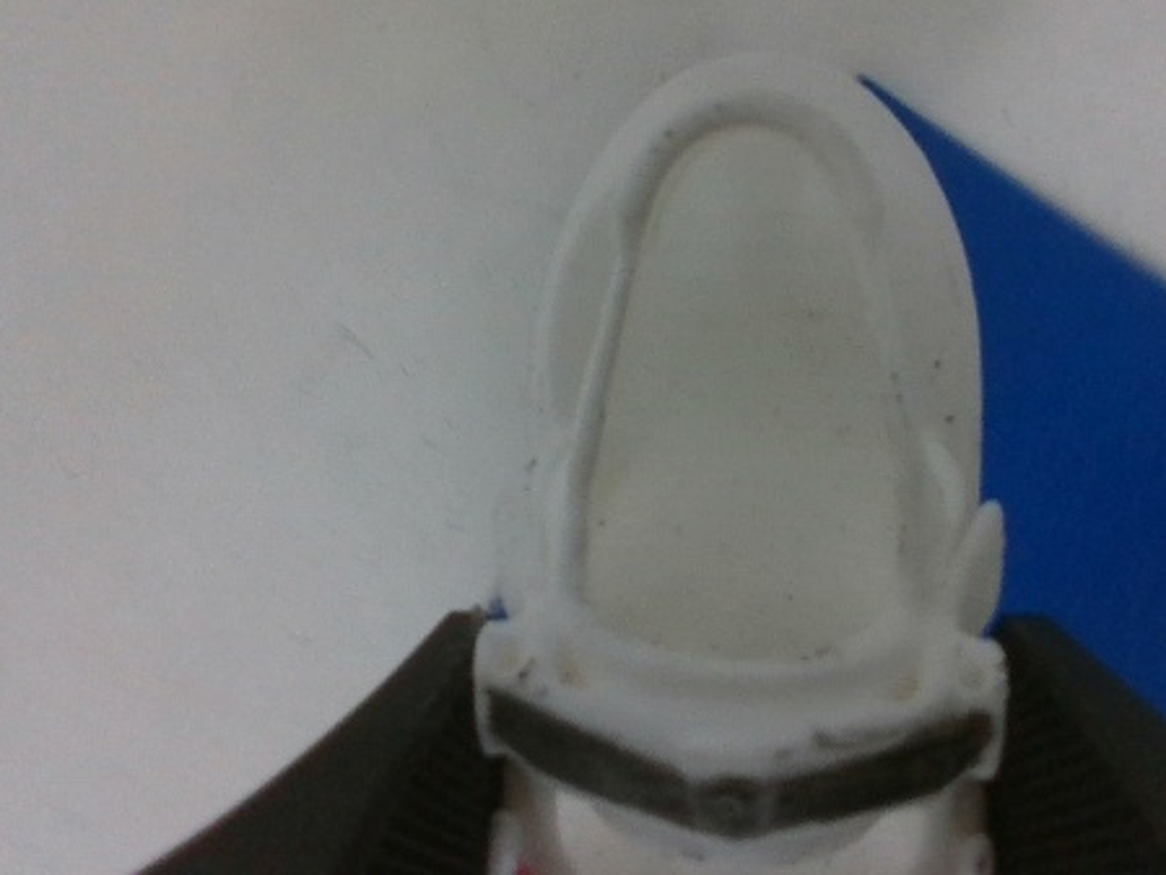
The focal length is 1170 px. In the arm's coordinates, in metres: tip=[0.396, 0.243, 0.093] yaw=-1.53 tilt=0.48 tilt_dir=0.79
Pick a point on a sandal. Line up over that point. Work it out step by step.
Sandal: pixel (733, 502)
Spot straight below the gripper: (736, 718)
Offset right in the picture ≈ -0.010 m
Offset up in the picture ≈ 0.018 m
Picture right, in the arm's axes = (cos(yaw), sin(yaw)) = (cos(-1.53), sin(-1.53)) = (0.041, -0.999)
Picture up, in the arm's axes = (-sin(yaw), cos(yaw)) = (0.999, 0.041)
Move = offset right * picture right + offset up * picture up = -0.010 * (0.041, -0.999) + 0.018 * (0.999, 0.041) = (0.018, 0.011) m
New position = tip + move = (0.396, 0.243) + (0.018, 0.011) = (0.414, 0.254) m
Length of the move = sqrt(0.018^2 + 0.011^2) = 0.021 m
Lined up before moving (within 0.02 m)? 0.021 >= 0.02, so no
